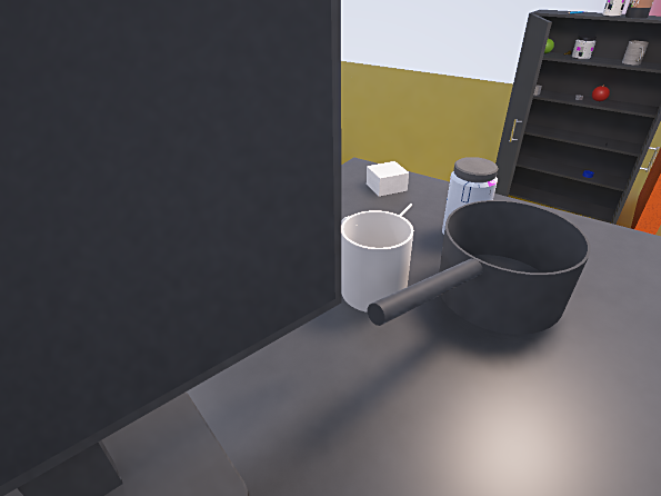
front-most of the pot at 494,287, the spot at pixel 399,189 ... pot at 494,287
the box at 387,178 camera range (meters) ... 0.800
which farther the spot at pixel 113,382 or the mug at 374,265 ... mug at 374,265
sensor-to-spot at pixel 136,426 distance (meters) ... 0.415
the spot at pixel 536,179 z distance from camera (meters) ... 2.537
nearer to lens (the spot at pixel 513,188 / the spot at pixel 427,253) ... spot at pixel 427,253
